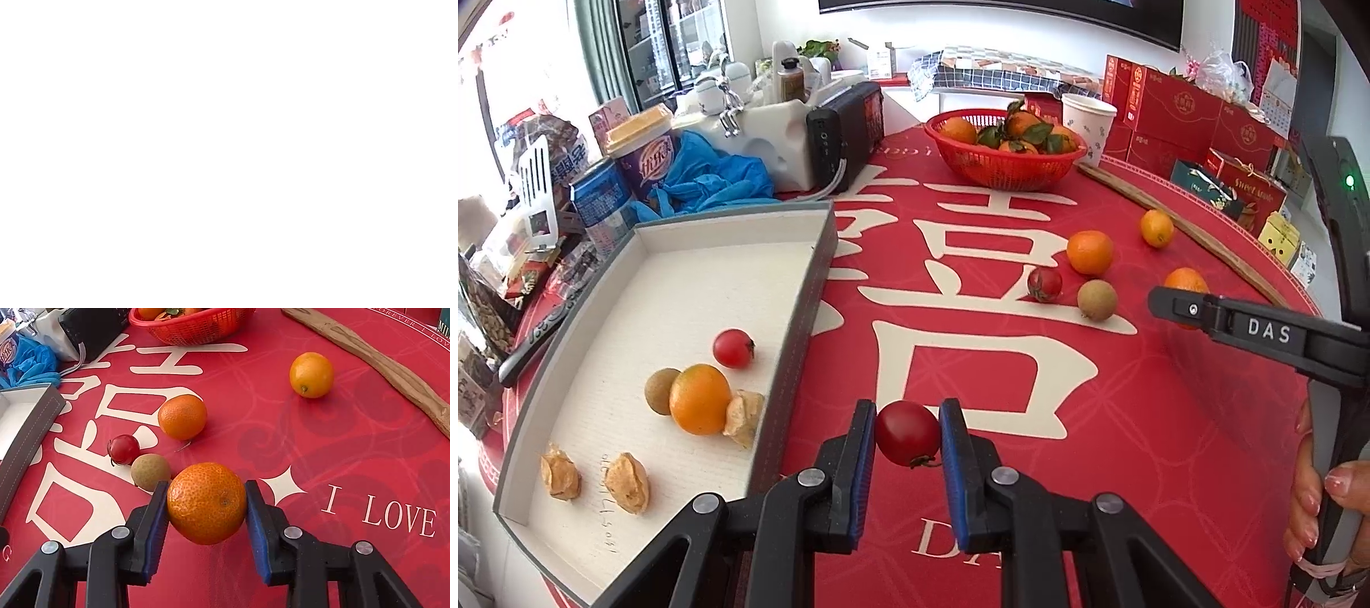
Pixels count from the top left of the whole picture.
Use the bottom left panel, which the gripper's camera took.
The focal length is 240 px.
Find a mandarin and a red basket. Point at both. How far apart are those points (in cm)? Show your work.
Mandarin: at (207, 503), depth ~ 9.3 cm
Red basket: at (201, 329), depth ~ 22.3 cm
Gap across the image ~ 12.6 cm
Depth gap = 22.3 - 9.3 = 13.0 cm
Distance = sqrt(gap across the image**2 + depth gap**2) = sqrt(12.6**2 + 13.0**2) = 18.1 cm
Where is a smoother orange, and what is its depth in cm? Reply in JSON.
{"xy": [311, 374], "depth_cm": 15.3}
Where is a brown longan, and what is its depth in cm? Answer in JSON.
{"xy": [151, 472], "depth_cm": 14.9}
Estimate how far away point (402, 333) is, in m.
0.192
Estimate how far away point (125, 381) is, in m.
0.258
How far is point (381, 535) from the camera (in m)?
0.099
